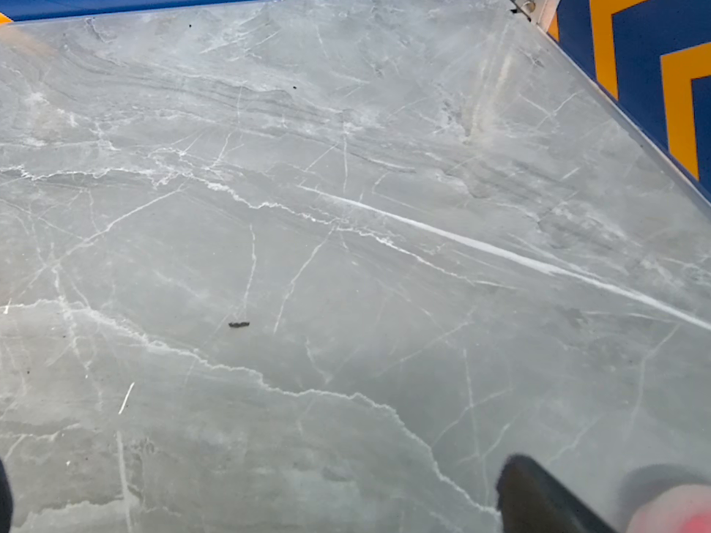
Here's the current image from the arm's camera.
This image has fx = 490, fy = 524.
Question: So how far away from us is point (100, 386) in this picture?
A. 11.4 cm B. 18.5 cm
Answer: B

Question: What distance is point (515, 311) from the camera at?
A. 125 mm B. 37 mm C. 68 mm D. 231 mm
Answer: D

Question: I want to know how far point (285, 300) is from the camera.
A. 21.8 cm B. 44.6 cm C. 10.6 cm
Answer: A

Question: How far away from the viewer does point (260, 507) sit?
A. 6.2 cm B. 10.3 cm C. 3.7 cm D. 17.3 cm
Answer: D

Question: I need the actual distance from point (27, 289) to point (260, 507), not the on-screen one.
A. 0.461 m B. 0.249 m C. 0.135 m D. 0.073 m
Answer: C

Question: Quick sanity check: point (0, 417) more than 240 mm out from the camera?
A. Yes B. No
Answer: B

